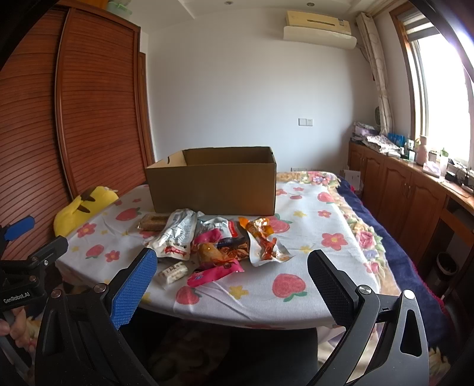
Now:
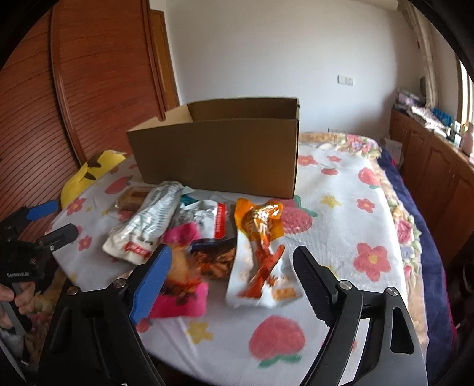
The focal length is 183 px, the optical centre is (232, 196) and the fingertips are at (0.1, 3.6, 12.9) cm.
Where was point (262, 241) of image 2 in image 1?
[262, 235]
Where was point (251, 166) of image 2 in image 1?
[246, 195]
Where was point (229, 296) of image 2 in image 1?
[253, 262]
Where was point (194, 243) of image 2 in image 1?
[219, 242]
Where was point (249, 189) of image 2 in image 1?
[243, 211]
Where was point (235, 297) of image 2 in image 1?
[258, 261]
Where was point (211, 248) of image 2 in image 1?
[231, 243]
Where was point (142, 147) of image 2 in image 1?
[158, 182]
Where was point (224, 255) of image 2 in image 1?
[241, 245]
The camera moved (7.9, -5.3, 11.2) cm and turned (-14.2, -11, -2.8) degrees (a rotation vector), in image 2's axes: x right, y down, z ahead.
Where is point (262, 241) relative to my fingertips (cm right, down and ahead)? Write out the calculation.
Match in image 1: (262, 235)
Lens distortion: small
With the camera's turn undone = (262, 235) rotated by (14.2, 11, 2.8) degrees = (298, 192)
Shift in y = 192 - 241 = -49 px
Pixels from centre = 192 - 196 = -4 px
Depth = (focal length · move down - pixels from centre · move ahead) / shift = (183 · (-5.3) - (-4) · 11.2) / (-49) = (-969.9 - (-44.8)) / (-49) = -925.1 / (-49) = 18.9 cm
Right of the camera = (x - centre x) · depth / focal length = (262 - 232) · 18.9 / 183 = 3.1 cm
Down from the camera = (y - centre y) · depth / focal length = (241 - 196) · 18.9 / 183 = 4.6 cm
From the fingertips = (right, down, depth) - fingertips = (3.1, 4.6, 18.9) - (0.1, 3.6, 12.9) = (3.0, 1.0, 6.0) cm
Between the fingers? no
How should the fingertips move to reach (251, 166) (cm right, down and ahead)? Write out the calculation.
Match in image 1: (246, 195)
Lens distortion: small
With the camera's turn undone = (246, 195) rotated by (14.2, 11, 2.8) degrees = (285, 149)
Shift in x = 285 - 251 = 34 px
Pixels from centre = 285 - 232 = 53 px
Depth = (focal length · move right - pixels from centre · move ahead) / shift = (183 · 7.9 - 53 · 11.2) / 34 = (1445.7 - 593.6) / 34 = 852.1 / 34 = 25.1 cm
Right of the camera = (x - centre x) · depth / focal length = (251 - 232) · 25.1 / 183 = 2.6 cm
Down from the camera = (y - centre y) · depth / focal length = (166 - 196) · 25.1 / 183 = -4.1 cm
From the fingertips = (right, down, depth) - fingertips = (2.6, -4.1, 25.1) - (0.1, 3.6, 12.9) = (2.5, -7.7, 12.2) cm
Between the fingers? no
